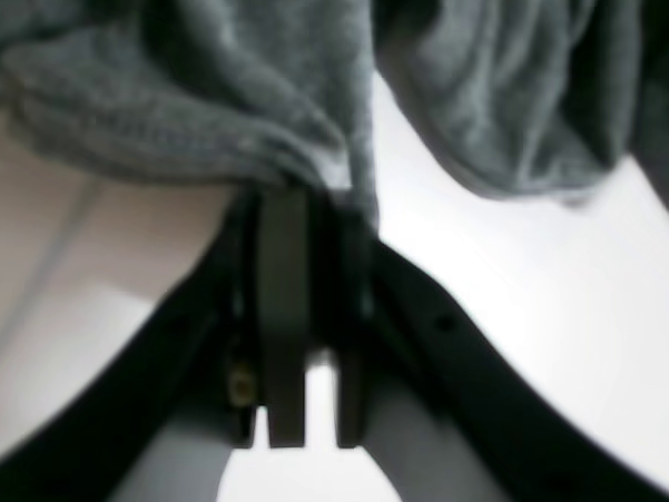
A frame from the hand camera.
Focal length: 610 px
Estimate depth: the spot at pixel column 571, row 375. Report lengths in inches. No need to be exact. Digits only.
8
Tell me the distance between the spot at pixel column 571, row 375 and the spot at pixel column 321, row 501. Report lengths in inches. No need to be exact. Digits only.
4
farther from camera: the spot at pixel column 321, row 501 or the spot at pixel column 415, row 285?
spot at pixel column 321, row 501
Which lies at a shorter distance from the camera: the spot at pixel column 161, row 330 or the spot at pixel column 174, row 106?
spot at pixel column 161, row 330
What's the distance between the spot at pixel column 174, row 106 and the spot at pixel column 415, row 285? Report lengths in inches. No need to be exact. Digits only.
2
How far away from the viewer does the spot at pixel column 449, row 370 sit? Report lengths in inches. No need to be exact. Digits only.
3
